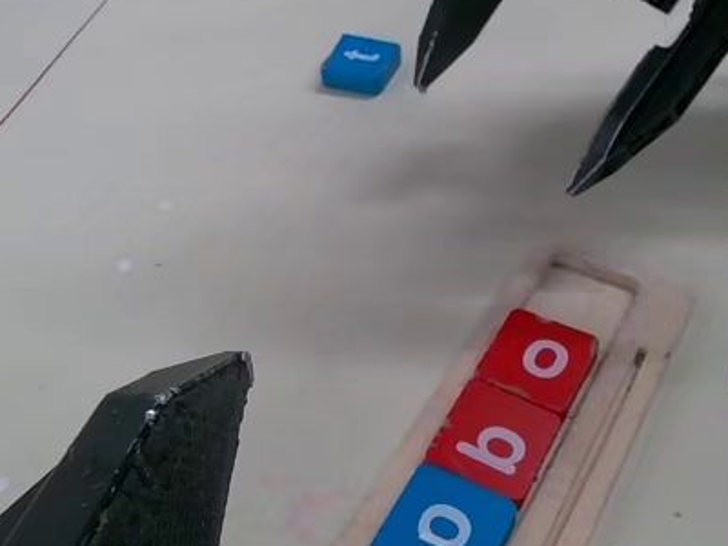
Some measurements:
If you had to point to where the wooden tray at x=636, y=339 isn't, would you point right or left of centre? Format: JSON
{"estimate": "left"}
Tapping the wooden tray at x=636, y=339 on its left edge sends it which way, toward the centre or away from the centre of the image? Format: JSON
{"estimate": "away from the centre"}
